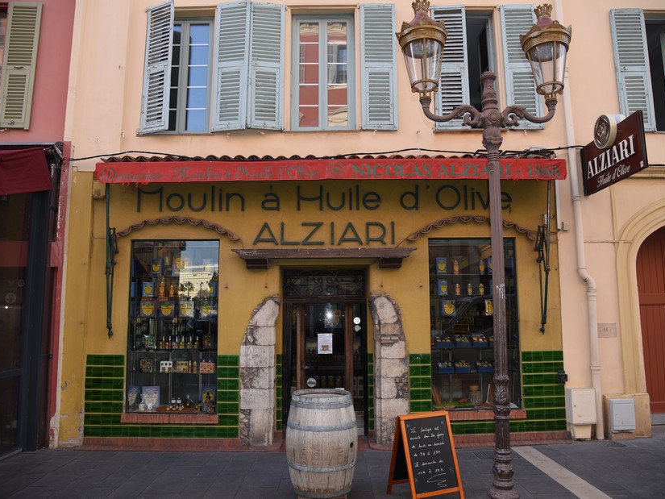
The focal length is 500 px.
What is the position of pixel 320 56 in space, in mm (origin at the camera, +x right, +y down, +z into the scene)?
(-193, -3103, 8011)

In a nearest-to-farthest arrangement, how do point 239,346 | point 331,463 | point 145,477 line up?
point 331,463 → point 145,477 → point 239,346

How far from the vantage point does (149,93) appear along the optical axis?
25.6 feet

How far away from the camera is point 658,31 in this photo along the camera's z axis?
8.34 m

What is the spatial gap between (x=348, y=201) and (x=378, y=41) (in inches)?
103

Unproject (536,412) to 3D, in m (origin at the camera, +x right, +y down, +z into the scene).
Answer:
(2.93, 2.34, 7.12)

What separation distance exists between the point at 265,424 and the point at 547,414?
13.2 ft

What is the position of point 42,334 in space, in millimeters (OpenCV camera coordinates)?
(-4058, 1195, 7035)

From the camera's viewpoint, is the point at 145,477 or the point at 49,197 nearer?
the point at 145,477

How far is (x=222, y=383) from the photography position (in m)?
7.11

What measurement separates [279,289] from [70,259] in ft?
10.0

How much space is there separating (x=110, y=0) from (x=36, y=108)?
2.07 metres

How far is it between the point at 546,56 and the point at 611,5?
424 centimetres

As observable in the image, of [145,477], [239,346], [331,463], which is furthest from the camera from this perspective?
[239,346]

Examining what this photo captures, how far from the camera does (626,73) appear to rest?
25.4ft

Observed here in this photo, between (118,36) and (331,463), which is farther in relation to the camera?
(118,36)

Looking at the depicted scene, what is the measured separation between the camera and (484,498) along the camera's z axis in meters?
5.06

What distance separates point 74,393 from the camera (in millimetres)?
7092

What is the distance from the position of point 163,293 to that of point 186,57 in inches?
149

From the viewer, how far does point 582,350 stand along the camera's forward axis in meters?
7.23

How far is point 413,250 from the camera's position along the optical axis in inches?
278

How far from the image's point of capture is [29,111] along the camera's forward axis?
7647 millimetres
